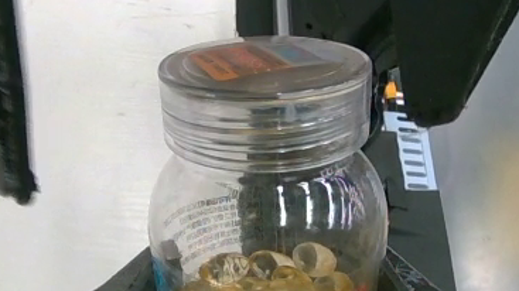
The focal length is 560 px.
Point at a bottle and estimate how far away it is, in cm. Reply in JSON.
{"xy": [270, 222], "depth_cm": 10.3}
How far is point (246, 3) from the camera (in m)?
0.495
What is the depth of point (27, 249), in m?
0.368
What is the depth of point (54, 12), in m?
0.444
